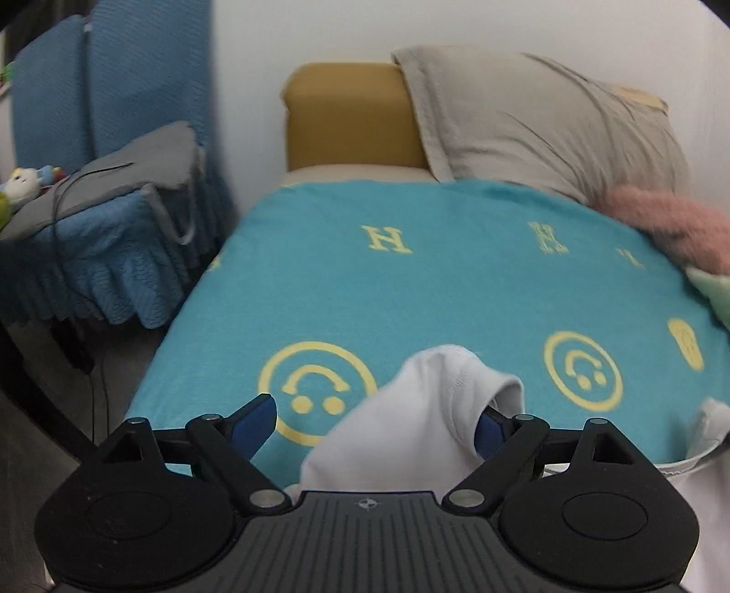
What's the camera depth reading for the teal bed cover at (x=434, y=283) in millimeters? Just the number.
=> 268
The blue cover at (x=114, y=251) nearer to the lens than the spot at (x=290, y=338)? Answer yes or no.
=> no
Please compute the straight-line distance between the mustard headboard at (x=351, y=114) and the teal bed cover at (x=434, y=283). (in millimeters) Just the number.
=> 381
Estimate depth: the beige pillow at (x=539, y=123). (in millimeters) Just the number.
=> 393
